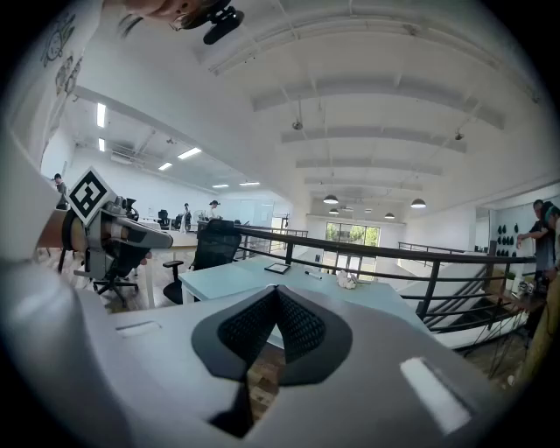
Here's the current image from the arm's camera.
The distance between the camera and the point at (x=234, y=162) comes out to 2.45 meters.
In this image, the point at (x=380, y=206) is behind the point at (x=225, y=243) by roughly 4.59 meters.
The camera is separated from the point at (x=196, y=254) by 1.28 meters.
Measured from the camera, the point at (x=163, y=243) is 0.17 meters away.
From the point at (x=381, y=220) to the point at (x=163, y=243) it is 7.47 meters.
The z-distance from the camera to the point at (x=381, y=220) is 5.52 meters.
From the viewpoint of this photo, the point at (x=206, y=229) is 1.43 meters away.
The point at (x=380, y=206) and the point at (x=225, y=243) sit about 7.64 meters from each other.
